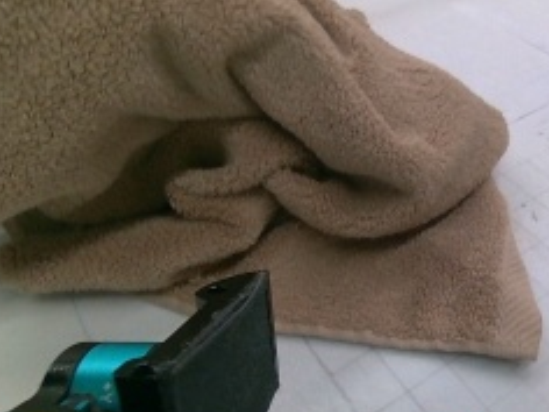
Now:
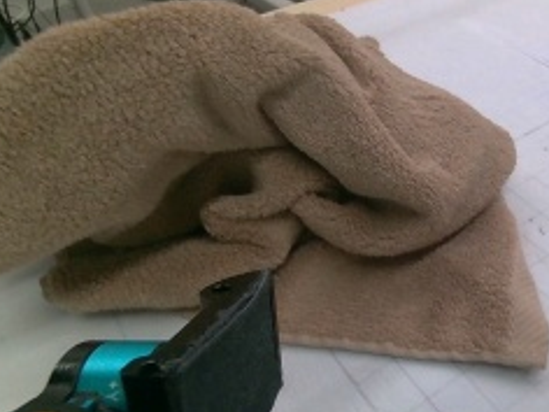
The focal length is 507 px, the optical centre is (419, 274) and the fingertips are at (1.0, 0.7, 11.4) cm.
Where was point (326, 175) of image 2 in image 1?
[302, 148]
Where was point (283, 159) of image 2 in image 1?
[256, 130]
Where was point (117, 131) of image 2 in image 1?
[63, 86]
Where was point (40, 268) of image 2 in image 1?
out of view
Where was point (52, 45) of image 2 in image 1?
out of view
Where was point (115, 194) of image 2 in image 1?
[62, 158]
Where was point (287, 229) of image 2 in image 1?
[259, 206]
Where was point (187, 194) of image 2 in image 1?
[151, 166]
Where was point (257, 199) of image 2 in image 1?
[226, 172]
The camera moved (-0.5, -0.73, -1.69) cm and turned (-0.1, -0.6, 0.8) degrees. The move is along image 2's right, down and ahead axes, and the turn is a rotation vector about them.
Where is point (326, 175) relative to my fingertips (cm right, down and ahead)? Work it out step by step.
Same point in image 1: (302, 148)
Lens distortion: small
With the camera's turn undone = (302, 148) rotated by (0.1, 0.6, -0.8) degrees = (306, 149)
Shift in y = 149 − 175 = -26 px
Pixels from centre = 149 − 274 = -125 px
Depth = (focal length × move down − pixels from centre × move ahead) ÷ shift = (507 × (-0.73) − (-125) × (-1.69)) ÷ (-26) = (-370.11 − 211.25) ÷ (-26) = -581.36 ÷ (-26) = 22.4 cm
Right of the camera = (x − centre x) × depth ÷ focal length = (326 − 419) × 22.4 ÷ 507 = -4.1 cm
Down from the camera = (y − centre y) × depth ÷ focal length = (175 − 274) × 22.4 ÷ 507 = -4.4 cm
From the fingertips = (right, down, depth) − fingertips = (-4.1, -4.4, 22.4) − (1.0, 0.7, 11.4) = (-5.1, -5.1, 11.0) cm
Between the fingers? no
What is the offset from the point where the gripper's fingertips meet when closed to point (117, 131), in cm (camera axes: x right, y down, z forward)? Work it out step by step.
Same point in image 1: (63, 86)
Lens distortion: small
With the camera's turn undone = (63, 86) rotated by (0.1, 0.6, -0.8) degrees = (68, 91)
Shift in x = 68 − 117 = -49 px
Pixels from centre = 68 − 419 = -351 px
Depth = (focal length × move right − pixels from centre × move ahead) ÷ shift = (507 × (-0.5) − (-351) × (-1.69)) ÷ (-49) = (-253.5 − 593.19) ÷ (-49) = -846.69 ÷ (-49) = 17.3 cm
Right of the camera = (x − centre x) × depth ÷ focal length = (117 − 419) × 17.3 ÷ 507 = -10.3 cm
Down from the camera = (y − centre y) × depth ÷ focal length = (131 − 274) × 17.3 ÷ 507 = -4.9 cm
From the fingertips = (right, down, depth) − fingertips = (-10.3, -4.9, 17.3) − (1.0, 0.7, 11.4) = (-11.3, -5.6, 5.9) cm
Between the fingers? no
